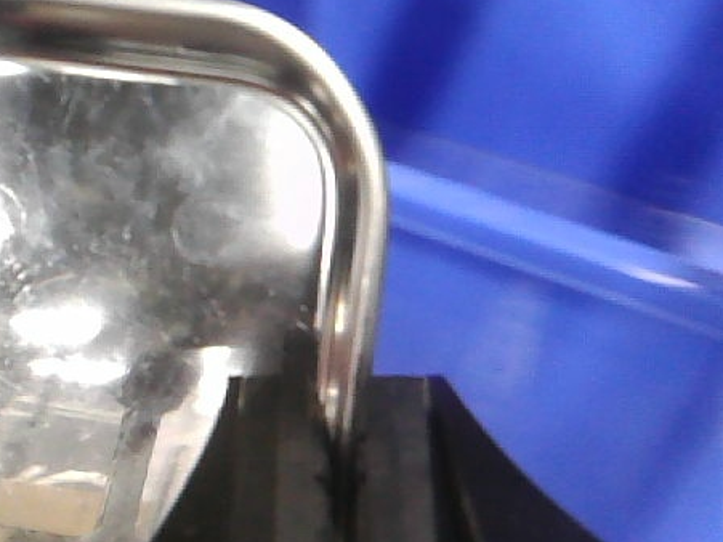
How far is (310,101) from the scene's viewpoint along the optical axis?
0.444ft

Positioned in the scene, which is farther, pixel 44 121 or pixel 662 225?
pixel 662 225

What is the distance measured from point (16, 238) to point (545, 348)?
20.2 cm

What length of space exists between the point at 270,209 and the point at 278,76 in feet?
0.08

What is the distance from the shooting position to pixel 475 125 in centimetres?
60.8

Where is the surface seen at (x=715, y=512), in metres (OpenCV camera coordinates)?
(0.127, 0.087, 0.301)

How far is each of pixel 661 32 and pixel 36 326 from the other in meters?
0.48

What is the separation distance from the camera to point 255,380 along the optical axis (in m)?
0.12

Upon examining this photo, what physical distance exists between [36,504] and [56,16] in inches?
3.56

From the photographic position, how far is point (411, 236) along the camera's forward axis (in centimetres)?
28.6

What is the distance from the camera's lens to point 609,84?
549 millimetres

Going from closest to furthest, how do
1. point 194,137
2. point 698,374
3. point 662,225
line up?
point 194,137, point 698,374, point 662,225

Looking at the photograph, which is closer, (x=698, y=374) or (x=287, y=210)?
(x=287, y=210)

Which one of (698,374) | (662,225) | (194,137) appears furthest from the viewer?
(662,225)

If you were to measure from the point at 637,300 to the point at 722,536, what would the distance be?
105mm

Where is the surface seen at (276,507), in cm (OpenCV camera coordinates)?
(-1.0, 2.7, 9.3)

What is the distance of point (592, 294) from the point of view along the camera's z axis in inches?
10.60

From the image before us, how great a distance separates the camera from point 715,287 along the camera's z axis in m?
0.26

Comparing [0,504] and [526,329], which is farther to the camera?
[526,329]

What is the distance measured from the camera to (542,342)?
0.29 meters

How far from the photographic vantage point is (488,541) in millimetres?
81

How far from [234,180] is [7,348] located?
0.171ft

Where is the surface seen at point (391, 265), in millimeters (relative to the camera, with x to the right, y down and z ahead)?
(12, -2, 300)
